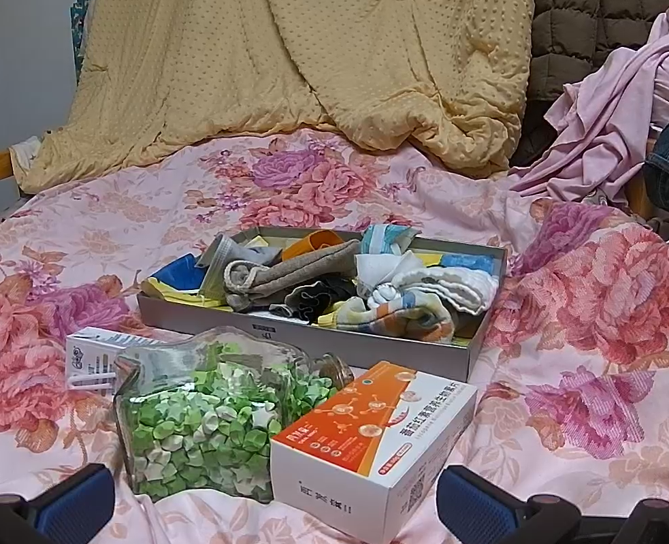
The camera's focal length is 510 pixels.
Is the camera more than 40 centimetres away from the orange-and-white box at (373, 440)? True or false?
False.
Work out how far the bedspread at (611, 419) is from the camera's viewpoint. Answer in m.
Around 0.297 metres.
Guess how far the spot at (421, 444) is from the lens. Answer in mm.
It's 256 millimetres away.
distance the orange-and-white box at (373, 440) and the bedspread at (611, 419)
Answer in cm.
Around 17.4 centimetres, point to point.
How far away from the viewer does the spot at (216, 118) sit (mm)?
The depth is 989 millimetres.
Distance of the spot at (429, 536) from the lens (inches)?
That's 9.6 inches.
